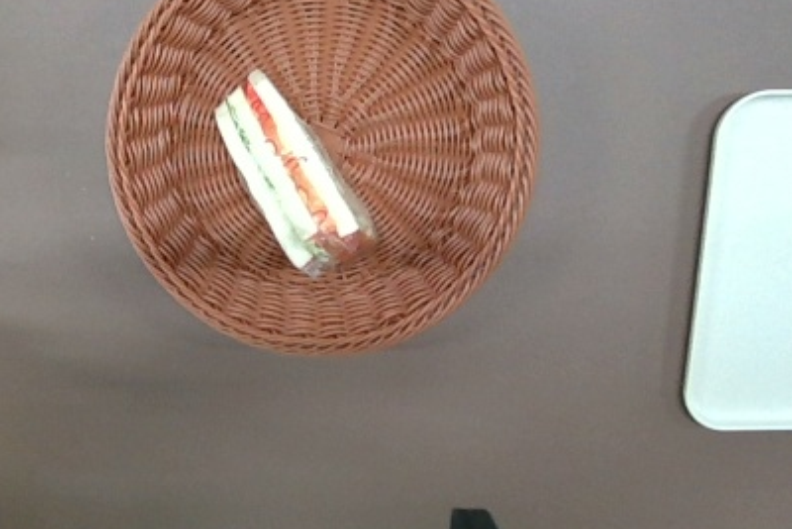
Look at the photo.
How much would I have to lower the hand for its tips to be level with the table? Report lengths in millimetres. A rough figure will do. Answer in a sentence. The tool tip's height over the table is 439 mm.
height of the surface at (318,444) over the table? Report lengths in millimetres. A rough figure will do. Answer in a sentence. Relative to the table, the height of the surface at (318,444) is 0 mm.
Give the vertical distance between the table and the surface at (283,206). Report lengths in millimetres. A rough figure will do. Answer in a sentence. Measured up from the table, the surface at (283,206) is at 110 mm.
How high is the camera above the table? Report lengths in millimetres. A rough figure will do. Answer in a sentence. The lens's height over the table is 583 mm.
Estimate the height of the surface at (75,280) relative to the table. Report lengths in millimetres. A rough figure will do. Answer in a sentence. The surface at (75,280) is 0 mm above the table.
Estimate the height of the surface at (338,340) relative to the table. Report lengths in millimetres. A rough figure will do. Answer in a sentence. Measured up from the table, the surface at (338,340) is at 51 mm.
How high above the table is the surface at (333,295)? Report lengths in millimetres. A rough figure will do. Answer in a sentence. Relative to the table, the height of the surface at (333,295) is 22 mm.
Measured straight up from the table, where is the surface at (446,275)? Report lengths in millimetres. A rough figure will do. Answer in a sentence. Relative to the table, the height of the surface at (446,275) is 41 mm.
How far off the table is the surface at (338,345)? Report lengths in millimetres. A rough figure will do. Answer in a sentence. The surface at (338,345) is 55 mm above the table.
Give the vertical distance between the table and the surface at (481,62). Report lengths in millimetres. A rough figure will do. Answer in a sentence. Relative to the table, the height of the surface at (481,62) is 37 mm.
